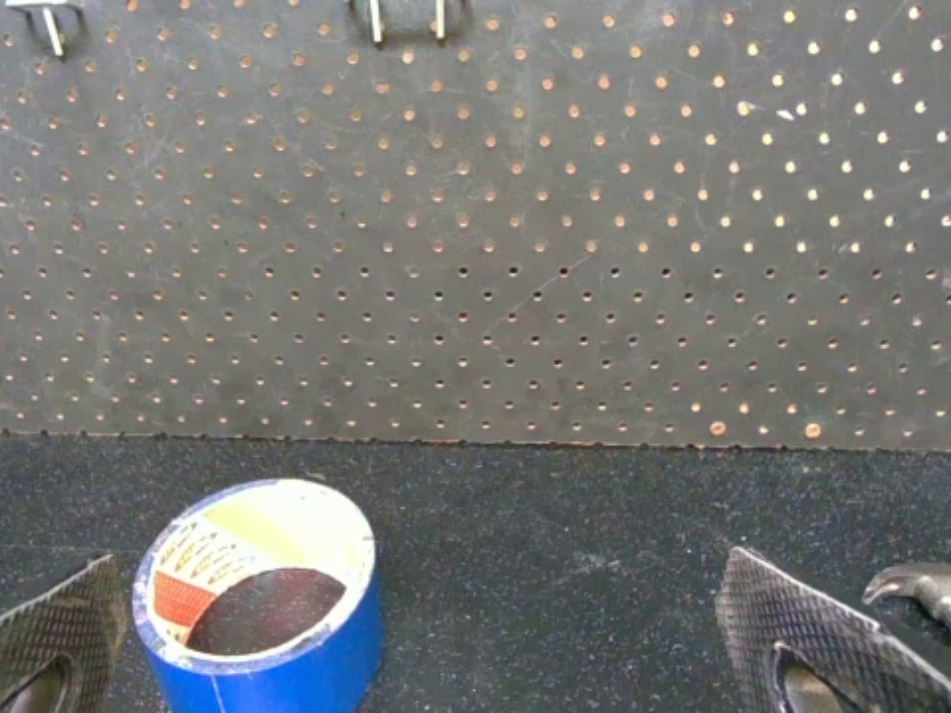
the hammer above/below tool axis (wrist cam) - 5.1 in down
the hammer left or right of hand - Right
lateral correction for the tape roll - 2.7 in to the left
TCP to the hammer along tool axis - 4.6 in
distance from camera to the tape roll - 11.5 in
